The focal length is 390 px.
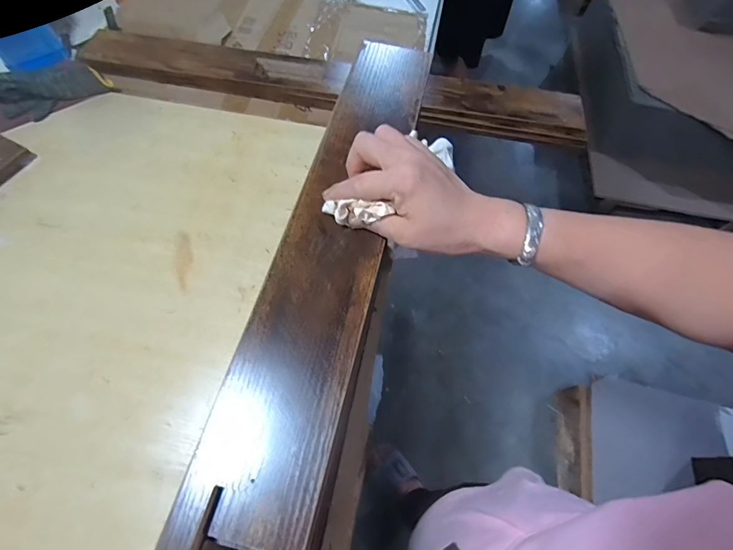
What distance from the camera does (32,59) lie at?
0.702m

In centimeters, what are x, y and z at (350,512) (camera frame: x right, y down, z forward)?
(-1.8, 26.1, 42.5)

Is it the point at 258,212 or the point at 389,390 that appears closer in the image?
the point at 258,212

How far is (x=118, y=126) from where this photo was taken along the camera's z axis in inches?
25.15

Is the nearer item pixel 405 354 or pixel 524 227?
pixel 524 227

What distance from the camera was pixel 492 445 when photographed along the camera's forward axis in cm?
123.6

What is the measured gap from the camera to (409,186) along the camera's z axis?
0.288 m

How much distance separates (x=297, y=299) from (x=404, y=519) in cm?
102.2

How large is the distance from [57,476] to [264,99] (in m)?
0.619

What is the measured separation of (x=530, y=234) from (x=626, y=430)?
1.160 m

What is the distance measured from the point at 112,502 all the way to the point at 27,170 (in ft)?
1.676

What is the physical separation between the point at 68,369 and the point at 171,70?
509 millimetres

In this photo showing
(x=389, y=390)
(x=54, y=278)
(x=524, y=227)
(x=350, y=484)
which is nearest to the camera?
(x=524, y=227)

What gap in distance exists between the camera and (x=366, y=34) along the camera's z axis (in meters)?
0.810

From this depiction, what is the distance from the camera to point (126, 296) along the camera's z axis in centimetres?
50.1

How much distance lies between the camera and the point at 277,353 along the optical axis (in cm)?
29.0

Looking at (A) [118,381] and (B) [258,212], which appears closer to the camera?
(A) [118,381]

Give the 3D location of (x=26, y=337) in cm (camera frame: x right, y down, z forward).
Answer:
(-41.8, 7.7, 47.5)

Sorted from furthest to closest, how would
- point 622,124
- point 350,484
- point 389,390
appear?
1. point 622,124
2. point 389,390
3. point 350,484

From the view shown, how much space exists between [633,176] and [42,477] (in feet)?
6.152

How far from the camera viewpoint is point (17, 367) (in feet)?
1.510

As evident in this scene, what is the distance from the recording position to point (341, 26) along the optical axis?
2.713 ft

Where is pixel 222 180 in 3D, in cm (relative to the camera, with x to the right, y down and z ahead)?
(-22.4, -14.8, 60.2)
